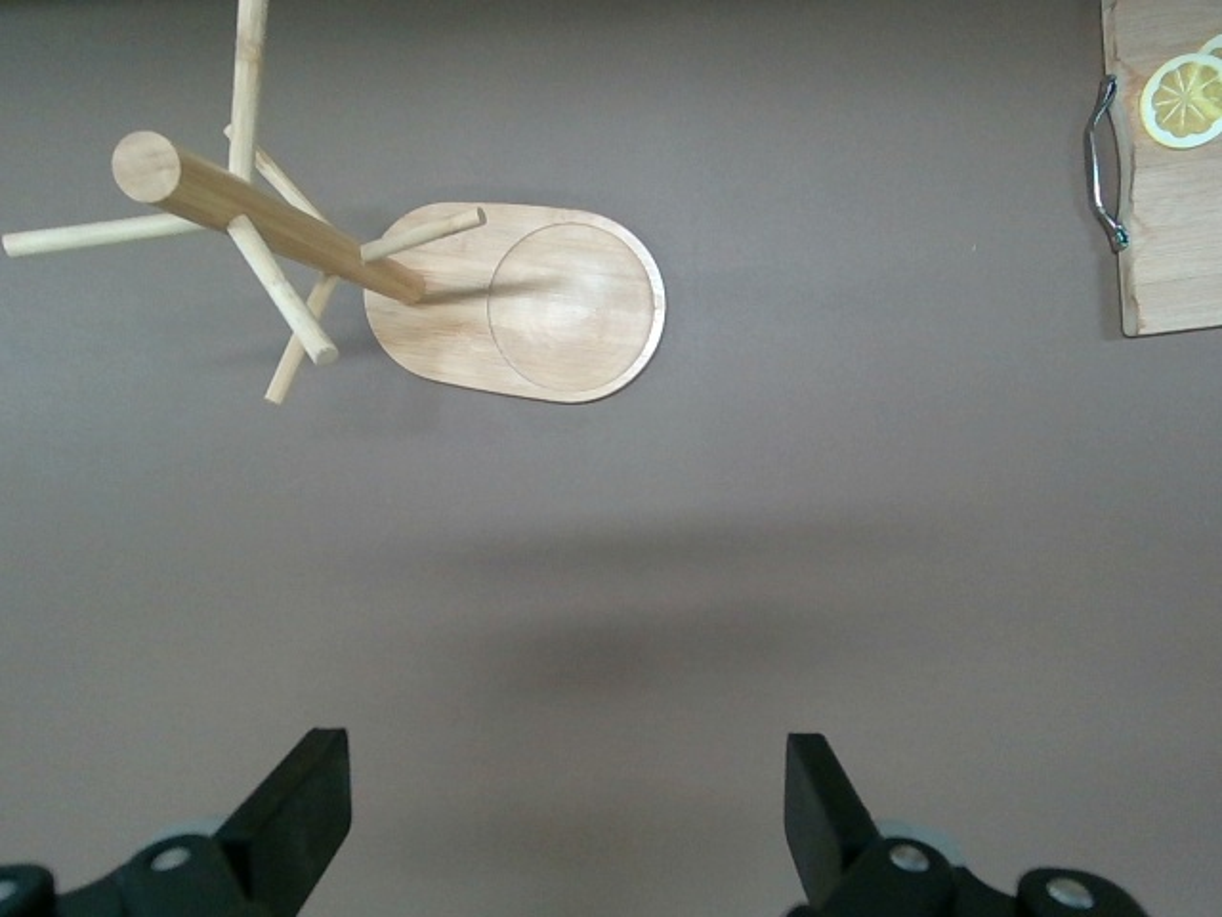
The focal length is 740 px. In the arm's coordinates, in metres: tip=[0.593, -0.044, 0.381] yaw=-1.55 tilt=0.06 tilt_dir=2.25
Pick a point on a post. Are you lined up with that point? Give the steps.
Post: pixel (163, 176)
Going straight down, the gripper lands at: (628, 486)
Gap right in the picture ≈ -0.153 m
Gap up in the picture ≈ 0.154 m
Picture right, in the arm's axes = (cos(yaw), sin(yaw)) = (cos(-1.55), sin(-1.55)) = (0.021, -1.000)
Picture up, in the arm's axes = (-sin(yaw), cos(yaw)) = (1.000, 0.021)
Move = gap right · picture right + gap up · picture up = -0.153 · (0.021, -1.000) + 0.154 · (1.000, 0.021) = (0.151, 0.156) m
Target = tip + move = (0.593, -0.044) + (0.151, 0.156) = (0.744, 0.112) m
Distance to move = √(0.151² + 0.156²) = 0.217 m
Lined up (within 0.02 m)? 0.217 ≥ 0.02, so no
